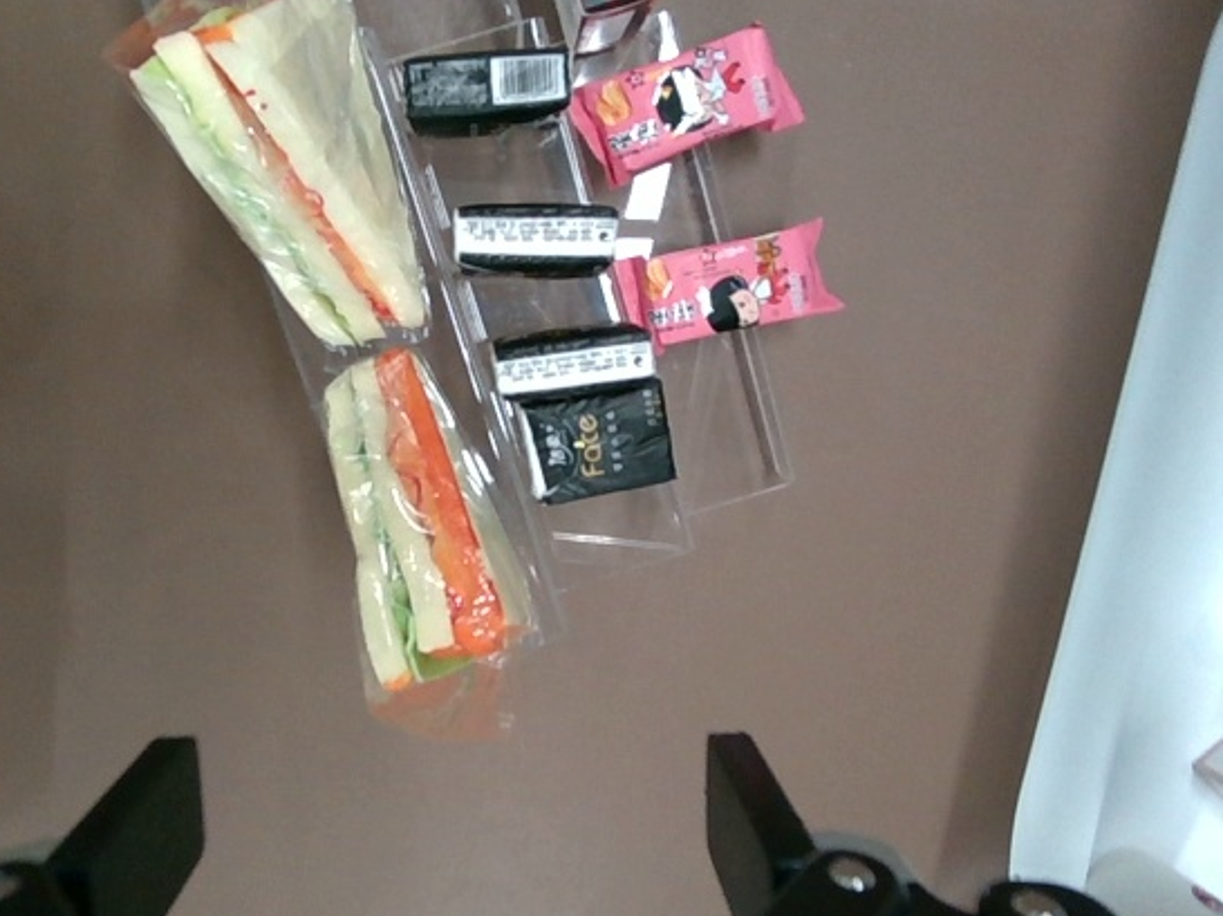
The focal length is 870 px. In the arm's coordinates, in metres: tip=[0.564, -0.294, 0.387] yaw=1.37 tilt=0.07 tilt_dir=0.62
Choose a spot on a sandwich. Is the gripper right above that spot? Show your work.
Sandwich: at (428, 538)
Going straight down, the gripper lands at: (468, 505)
Gap right in the picture ≈ -0.015 m
Gap up in the picture ≈ -0.010 m
Picture right, in the arm's axes = (cos(yaw), sin(yaw)) = (cos(1.37), sin(1.37)) = (0.199, 0.980)
Picture up, in the arm's axes = (-sin(yaw), cos(yaw)) = (-0.980, 0.199)
Move = gap right * picture right + gap up * picture up = -0.015 * (0.199, 0.980) + (-0.010) * (-0.980, 0.199) = (0.007, -0.017) m
Target = tip + move = (0.564, -0.294) + (0.007, -0.017) = (0.571, -0.311) m
Length of the move = sqrt(0.007^2 + (-0.017)^2) = 0.018 m
Lined up (within 0.02 m)? 0.018 < 0.02, so yes
